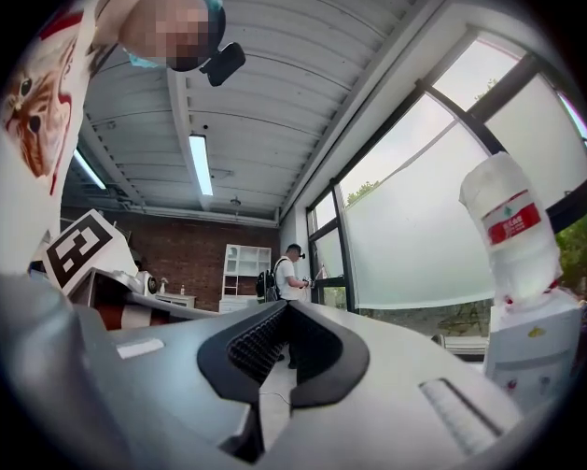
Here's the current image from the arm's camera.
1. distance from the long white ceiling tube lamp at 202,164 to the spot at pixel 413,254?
They're about 95.3 inches apart.
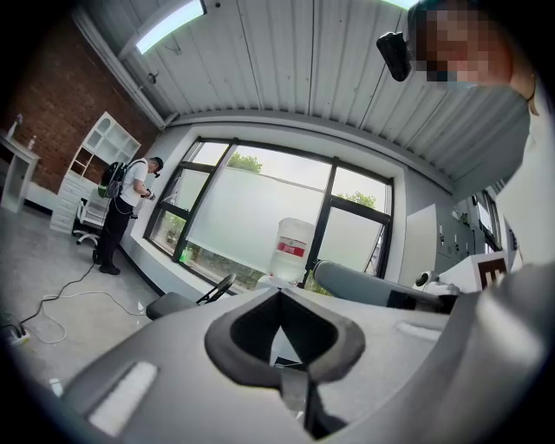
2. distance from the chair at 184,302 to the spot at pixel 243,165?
They're about 70.4 inches apart.
